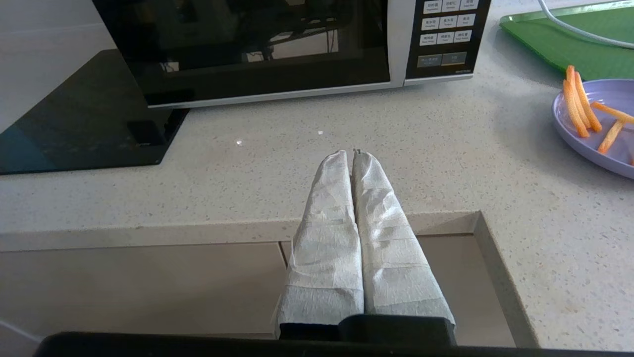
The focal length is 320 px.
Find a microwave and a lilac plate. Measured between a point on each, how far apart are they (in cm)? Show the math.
Microwave: at (214, 52), depth: about 43.2 cm
Lilac plate: at (610, 92), depth: about 40.9 cm
Offset across the image: about 52.3 cm
Depth offset = 43.2 - 40.9 = 2.3 cm
Total distance = sqrt(offset across the image^2 + depth offset^2) = sqrt(52.3^2 + 2.3^2) = 52.4 cm
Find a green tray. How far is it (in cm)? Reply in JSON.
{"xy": [547, 38], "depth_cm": 54.5}
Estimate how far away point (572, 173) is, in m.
0.340
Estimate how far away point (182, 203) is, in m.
0.376
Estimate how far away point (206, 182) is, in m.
0.395
